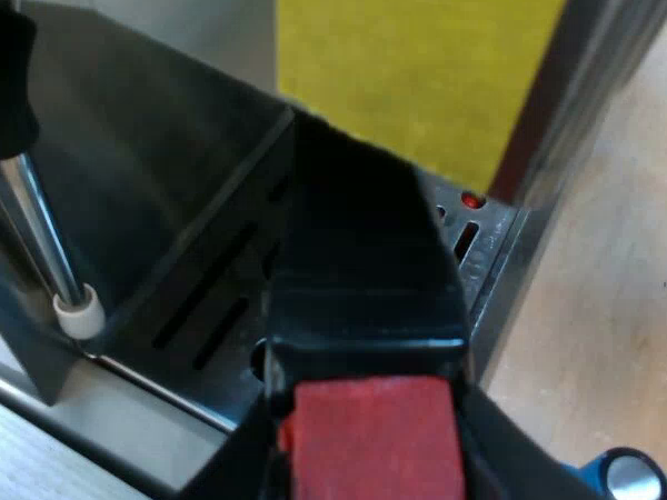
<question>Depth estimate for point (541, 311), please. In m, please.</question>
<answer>approx. 0.334 metres</answer>
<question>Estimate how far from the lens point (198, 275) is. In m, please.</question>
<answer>approx. 0.258 metres</answer>
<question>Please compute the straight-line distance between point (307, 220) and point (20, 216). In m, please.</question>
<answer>approx. 0.105 metres</answer>
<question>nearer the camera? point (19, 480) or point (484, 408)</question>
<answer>point (484, 408)</answer>
